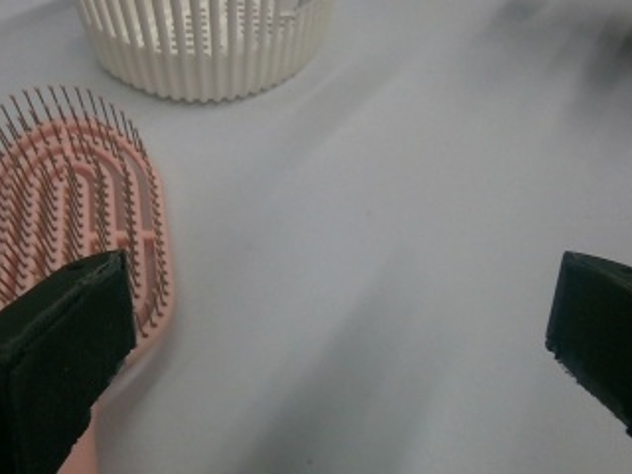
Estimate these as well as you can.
### Out of the basket at pixel (200, 38) and the spot at (421, 429), which is closer in?
Options: the basket at pixel (200, 38) | the spot at (421, 429)
the spot at (421, 429)

### does the spot at (30, 429) exceed 0.03 metres in distance from the camera
Options: Yes | No
Yes

### Taking the spot at (145, 315) as the closer one, how much farther is the spot at (131, 52)?
Options: 0.07 metres | 0.11 metres | 0.05 metres | 0.17 metres
0.05 metres

### How far is the spot at (401, 162) from me, looking through this camera?
Options: 0.23 metres | 0.36 metres
0.23 metres

### the camera and the spot at (490, 234) less than 0.1 metres apart?
Options: Yes | No
No

### Depth to the spot at (597, 356), please.
Options: 0.08 metres | 0.16 metres | 0.04 metres | 0.31 metres
0.08 metres

### Roughly how far is the basket at pixel (200, 38) from the spot at (401, 162) in the actual scene?
Options: 0.24 metres | 0.12 metres | 0.48 metres
0.12 metres

